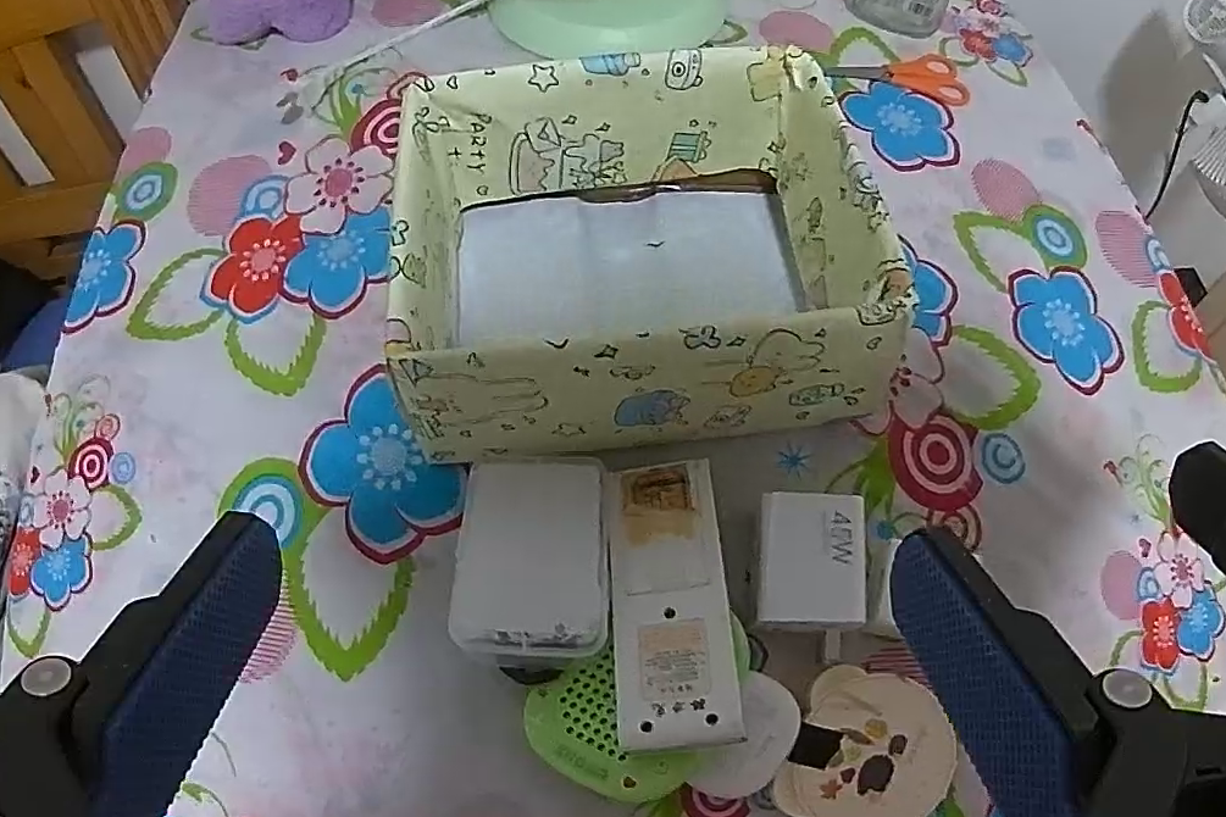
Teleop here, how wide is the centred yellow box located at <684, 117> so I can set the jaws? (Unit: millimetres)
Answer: 196 mm
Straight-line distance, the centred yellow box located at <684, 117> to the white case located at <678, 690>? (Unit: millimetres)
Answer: 260 mm
